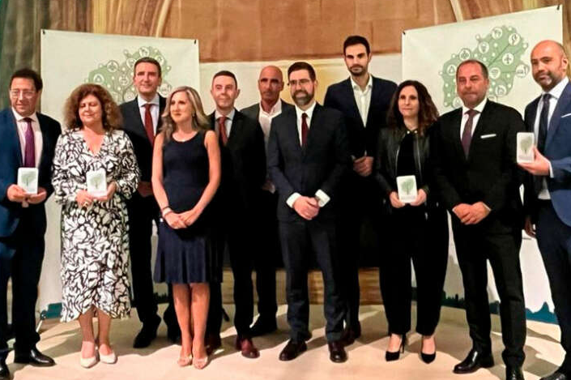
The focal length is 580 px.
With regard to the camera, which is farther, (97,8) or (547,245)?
(97,8)

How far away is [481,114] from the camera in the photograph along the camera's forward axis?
3344 millimetres

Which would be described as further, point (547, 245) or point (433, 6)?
point (433, 6)

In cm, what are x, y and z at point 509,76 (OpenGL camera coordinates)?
(179, 90, -464)

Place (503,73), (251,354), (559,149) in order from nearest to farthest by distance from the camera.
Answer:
(559,149) → (251,354) → (503,73)

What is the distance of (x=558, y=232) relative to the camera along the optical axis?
3219 mm

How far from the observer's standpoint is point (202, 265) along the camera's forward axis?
140 inches

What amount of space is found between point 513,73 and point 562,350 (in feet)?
6.88

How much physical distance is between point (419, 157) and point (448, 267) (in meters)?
1.88

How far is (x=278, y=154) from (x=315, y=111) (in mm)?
366

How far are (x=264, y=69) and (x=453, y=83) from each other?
1739 mm

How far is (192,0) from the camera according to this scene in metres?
5.62

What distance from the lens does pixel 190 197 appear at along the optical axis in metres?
3.58

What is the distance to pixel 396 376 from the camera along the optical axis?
351 centimetres

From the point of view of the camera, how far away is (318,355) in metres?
3.89

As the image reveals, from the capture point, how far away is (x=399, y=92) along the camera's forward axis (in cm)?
367

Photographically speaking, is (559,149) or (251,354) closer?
(559,149)

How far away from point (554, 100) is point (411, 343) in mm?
1910

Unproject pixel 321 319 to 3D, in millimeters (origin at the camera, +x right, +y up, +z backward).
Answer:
(296, -1082, -4927)

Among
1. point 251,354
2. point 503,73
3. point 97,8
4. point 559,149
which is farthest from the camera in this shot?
point 97,8

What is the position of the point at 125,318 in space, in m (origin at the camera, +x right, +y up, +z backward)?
(-1.38, -1.10, -5.04)

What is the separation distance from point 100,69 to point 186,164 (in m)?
1.99

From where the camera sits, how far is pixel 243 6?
5.63 metres
